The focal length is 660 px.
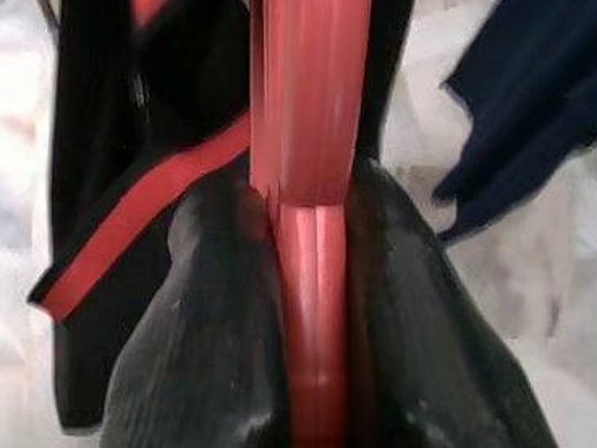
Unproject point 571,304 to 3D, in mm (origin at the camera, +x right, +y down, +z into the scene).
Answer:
(419, 124, 1059)

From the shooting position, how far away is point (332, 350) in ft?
0.23

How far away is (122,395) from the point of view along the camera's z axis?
0.198ft

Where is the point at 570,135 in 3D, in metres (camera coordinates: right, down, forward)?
(0.261, -0.087, 0.661)

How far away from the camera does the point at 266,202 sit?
0.08 m

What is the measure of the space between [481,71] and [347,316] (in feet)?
2.83

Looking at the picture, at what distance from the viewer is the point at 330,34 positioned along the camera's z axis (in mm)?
67

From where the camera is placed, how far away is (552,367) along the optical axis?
100.1 centimetres

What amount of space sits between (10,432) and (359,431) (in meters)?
0.86

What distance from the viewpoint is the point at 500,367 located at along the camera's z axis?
63 millimetres

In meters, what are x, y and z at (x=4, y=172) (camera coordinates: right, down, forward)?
(-0.461, -0.082, 0.985)

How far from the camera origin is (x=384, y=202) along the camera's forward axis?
7.8 centimetres

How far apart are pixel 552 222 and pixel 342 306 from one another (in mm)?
1138

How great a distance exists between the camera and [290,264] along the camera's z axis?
72mm

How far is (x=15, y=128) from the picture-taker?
3.375 ft
